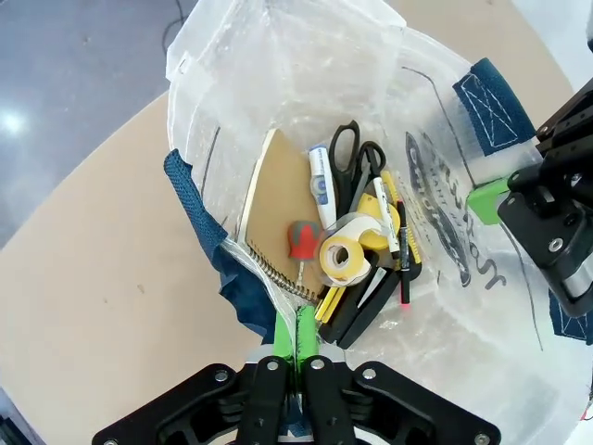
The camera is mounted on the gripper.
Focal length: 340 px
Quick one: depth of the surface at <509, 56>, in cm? The depth is 44 cm.
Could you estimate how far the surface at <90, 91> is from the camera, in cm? It's about 122 cm away.
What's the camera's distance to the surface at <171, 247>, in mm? It's roughly 398 mm from the lens.
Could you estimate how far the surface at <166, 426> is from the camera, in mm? Roughly 73 mm.
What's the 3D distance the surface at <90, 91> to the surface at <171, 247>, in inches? About 50 in apart.
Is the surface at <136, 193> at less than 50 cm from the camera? yes
